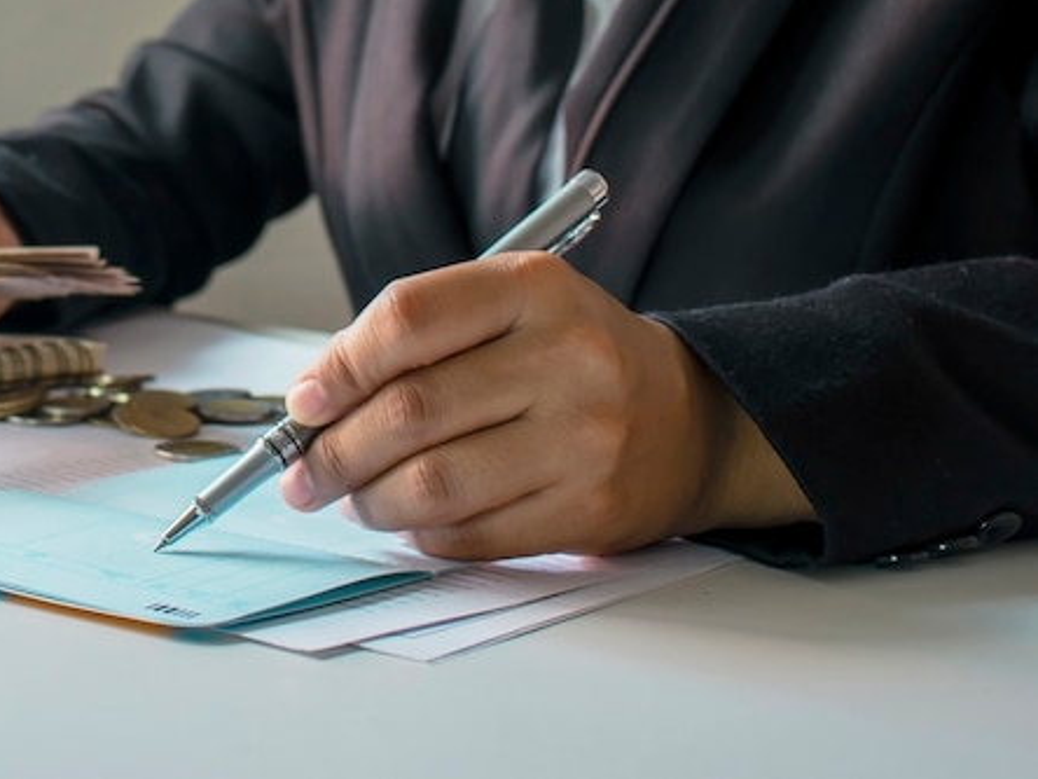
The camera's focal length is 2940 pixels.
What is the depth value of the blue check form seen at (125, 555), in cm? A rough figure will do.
65 centimetres

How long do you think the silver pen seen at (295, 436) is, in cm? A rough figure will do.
14 centimetres

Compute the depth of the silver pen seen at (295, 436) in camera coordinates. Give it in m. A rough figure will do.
0.66 metres

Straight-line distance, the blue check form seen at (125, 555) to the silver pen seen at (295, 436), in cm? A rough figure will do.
5 centimetres

